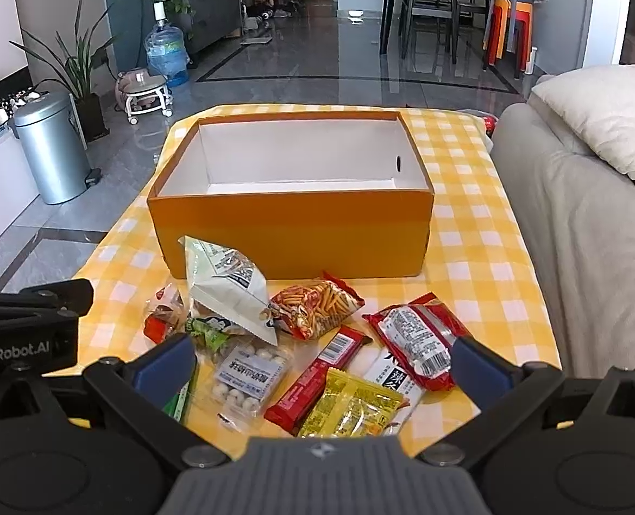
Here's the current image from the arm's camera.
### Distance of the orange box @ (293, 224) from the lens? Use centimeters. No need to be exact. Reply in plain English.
41 centimetres.

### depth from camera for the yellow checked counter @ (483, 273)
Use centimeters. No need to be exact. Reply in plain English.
46 centimetres.

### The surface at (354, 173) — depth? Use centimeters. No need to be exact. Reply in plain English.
About 60 centimetres.

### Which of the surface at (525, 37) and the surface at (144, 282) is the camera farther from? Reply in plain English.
the surface at (525, 37)

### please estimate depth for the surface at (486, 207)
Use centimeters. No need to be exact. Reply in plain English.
It's roughly 56 centimetres from the lens.

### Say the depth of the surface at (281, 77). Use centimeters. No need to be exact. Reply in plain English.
Looks like 238 centimetres.

